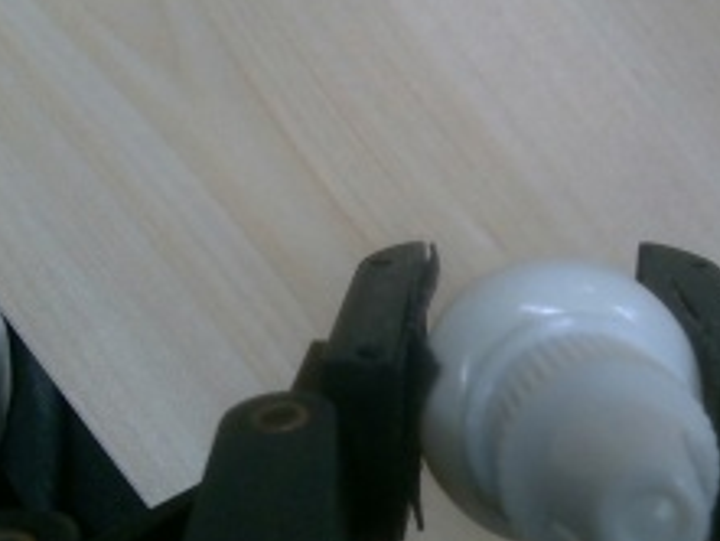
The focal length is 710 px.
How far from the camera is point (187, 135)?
0.163 meters

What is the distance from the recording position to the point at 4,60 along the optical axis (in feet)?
0.553

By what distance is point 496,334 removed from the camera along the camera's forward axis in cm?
7.9

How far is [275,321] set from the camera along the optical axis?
0.161 metres

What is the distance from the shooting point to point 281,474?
0.065 meters

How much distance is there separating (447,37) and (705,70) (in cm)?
5.8

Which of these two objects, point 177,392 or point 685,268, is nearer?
point 685,268

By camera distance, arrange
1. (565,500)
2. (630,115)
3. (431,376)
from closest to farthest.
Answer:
(565,500) < (431,376) < (630,115)

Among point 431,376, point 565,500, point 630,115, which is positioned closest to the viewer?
point 565,500

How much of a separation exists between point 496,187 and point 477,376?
0.086 m

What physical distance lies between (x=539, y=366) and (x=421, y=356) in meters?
0.020

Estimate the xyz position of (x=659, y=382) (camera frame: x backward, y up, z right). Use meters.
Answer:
(-0.064, -0.011, 0.029)

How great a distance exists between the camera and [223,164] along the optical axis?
0.162 meters

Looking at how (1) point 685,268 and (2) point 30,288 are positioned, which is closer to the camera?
(1) point 685,268

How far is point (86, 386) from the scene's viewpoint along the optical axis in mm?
166

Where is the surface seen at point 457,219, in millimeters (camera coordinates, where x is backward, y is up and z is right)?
(-155, 11, 22)

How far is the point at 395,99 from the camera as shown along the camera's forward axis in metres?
0.157

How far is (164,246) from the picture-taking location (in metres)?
0.164

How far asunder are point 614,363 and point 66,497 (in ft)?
0.828

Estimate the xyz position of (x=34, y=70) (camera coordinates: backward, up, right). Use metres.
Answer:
(-0.168, 0.045, -0.071)

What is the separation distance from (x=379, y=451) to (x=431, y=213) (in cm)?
8.7

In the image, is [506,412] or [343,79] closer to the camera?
[506,412]

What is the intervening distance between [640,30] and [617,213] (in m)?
0.041
